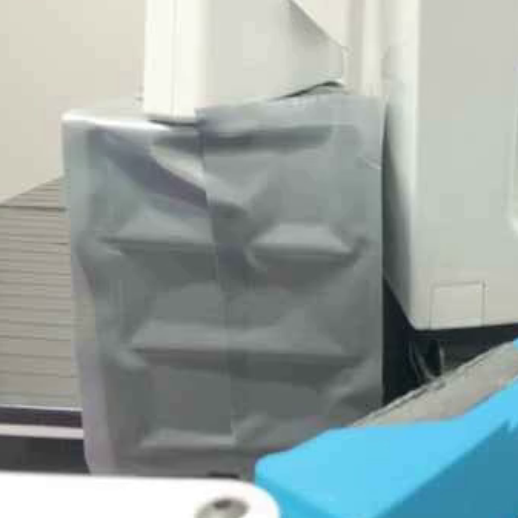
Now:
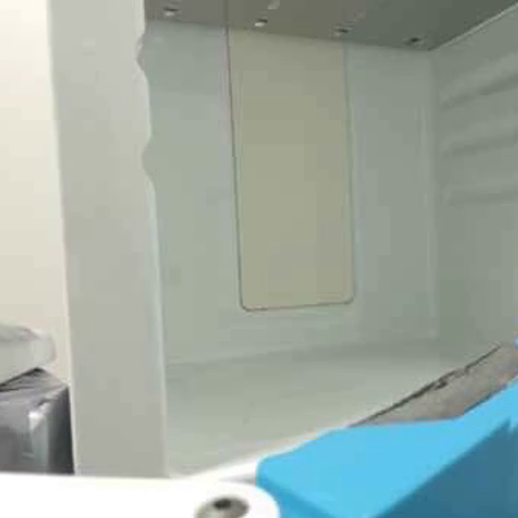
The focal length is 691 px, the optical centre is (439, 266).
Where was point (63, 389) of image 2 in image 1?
[391, 99]
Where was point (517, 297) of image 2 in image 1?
out of view
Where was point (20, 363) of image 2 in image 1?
[320, 71]
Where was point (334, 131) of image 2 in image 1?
out of view
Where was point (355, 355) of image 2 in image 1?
out of view
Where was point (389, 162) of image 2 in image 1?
out of view
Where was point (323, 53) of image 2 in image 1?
out of view
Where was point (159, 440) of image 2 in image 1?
[507, 176]
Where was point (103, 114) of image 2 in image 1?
out of view
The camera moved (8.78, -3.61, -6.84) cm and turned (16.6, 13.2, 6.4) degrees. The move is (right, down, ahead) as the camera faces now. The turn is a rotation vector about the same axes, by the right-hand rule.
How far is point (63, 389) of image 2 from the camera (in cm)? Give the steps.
Match in image 1: (391, 99)
Lens distortion: small
Without the rotation = (391, 99) rotated by (-16.6, -13.2, -6.4) degrees = (220, 316)
Parallax in x = 220 - 63 = 157 px
Pixels from centre = 220 - 439 = -219 px
Depth = (focal length * move right - pixels from centre * move ahead) / parallax = (691 * 8.78 - (-219) * (-6.84)) / 157 = (6066.98 - 1497.96) / 157 = 4569.02 / 157 = 29.1 cm
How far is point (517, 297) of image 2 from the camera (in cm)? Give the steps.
Match in image 1: out of view, so can't triangulate
Depth ~ 54.2 cm
